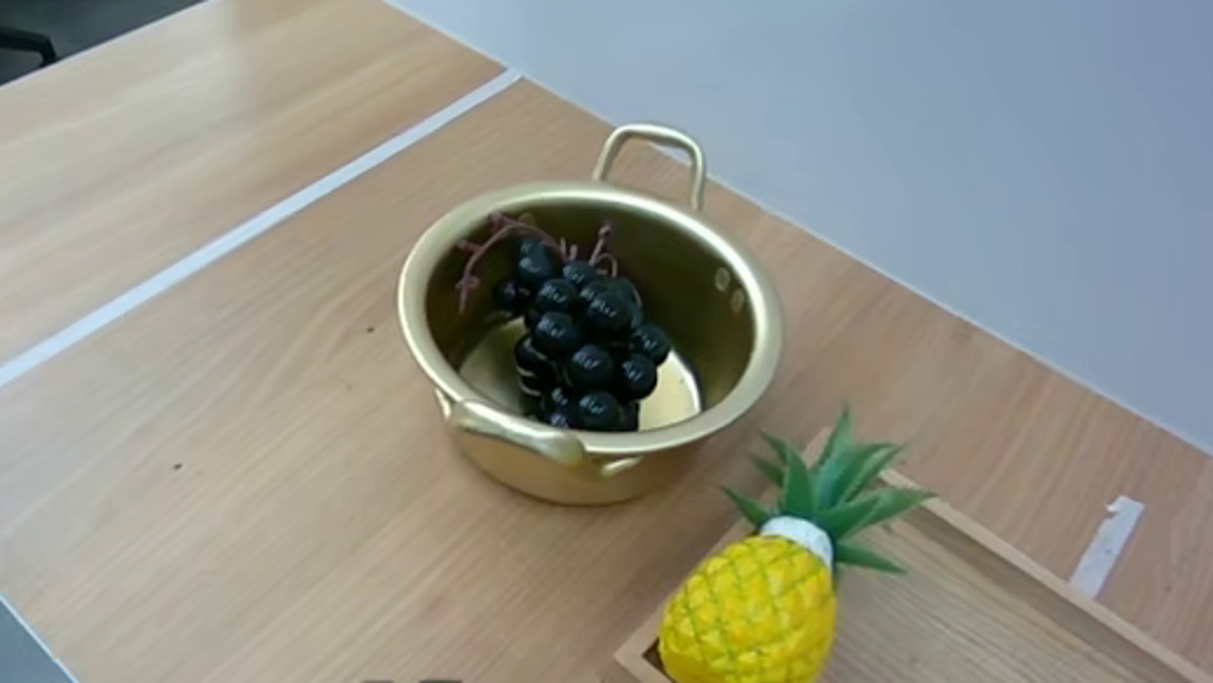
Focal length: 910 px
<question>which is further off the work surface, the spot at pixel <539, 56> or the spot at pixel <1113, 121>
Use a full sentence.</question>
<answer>The one that's higher is the spot at pixel <1113, 121>.</answer>
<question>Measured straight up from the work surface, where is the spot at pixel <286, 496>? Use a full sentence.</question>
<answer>Relative to the work surface, the height of the spot at pixel <286, 496> is 0.0 centimeters.</answer>
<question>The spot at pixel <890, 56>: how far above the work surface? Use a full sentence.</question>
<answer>The spot at pixel <890, 56> is 11.3 centimeters above the work surface.</answer>
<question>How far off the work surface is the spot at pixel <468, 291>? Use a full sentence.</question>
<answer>Measured up from the work surface, the spot at pixel <468, 291> is at 4.3 centimeters.</answer>
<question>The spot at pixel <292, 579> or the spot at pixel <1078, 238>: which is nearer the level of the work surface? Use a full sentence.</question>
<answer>Of the spot at pixel <292, 579> and the spot at pixel <1078, 238>, the spot at pixel <292, 579> is lower.</answer>
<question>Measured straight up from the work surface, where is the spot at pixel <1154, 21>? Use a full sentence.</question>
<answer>Measured up from the work surface, the spot at pixel <1154, 21> is at 16.8 centimeters.</answer>
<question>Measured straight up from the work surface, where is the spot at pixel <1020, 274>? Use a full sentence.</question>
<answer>Relative to the work surface, the height of the spot at pixel <1020, 274> is 4.0 centimeters.</answer>
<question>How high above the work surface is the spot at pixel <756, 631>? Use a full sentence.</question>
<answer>The spot at pixel <756, 631> is 6.6 centimeters above the work surface.</answer>
